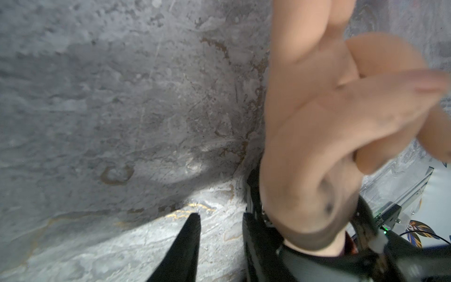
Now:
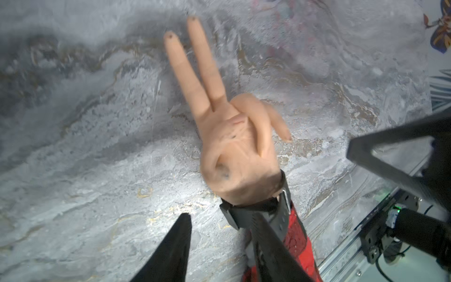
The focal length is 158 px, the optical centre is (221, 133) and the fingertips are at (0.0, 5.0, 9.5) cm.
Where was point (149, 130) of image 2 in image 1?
[149, 51]
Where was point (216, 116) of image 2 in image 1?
[327, 65]
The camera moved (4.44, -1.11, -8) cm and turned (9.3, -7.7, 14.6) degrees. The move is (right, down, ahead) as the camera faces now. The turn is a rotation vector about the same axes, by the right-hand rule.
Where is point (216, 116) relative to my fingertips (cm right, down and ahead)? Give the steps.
Match in image 1: (327, 65)
Lens distortion: small
Corrected for the turn = (327, 65) rotated by (-9.3, 7.7, -14.6) degrees = (333, 61)
Shift in x = 333 - 216 = 117 px
Pixels from centre = 333 - 221 = 112 px
Depth = (focal length * move right - pixels from centre * move ahead) / shift = (158 * 4.44 - 112 * (-8)) / 117 = (701.52 - (-896)) / 117 = 1597.52 / 117 = 13.7 cm
Right of the camera = (x - centre x) * depth / focal length = (216 - 221) * 13.7 / 158 = -0.4 cm
Down from the camera = (y - centre y) * depth / focal length = (116 - 133) * 13.7 / 158 = -1.5 cm
From the fingertips = (right, down, depth) - fingertips = (-0.4, -1.5, 13.7) - (0.0, 5.0, 9.5) = (-0.4, -6.5, 4.2) cm
Would the fingertips close on that exact spot? no
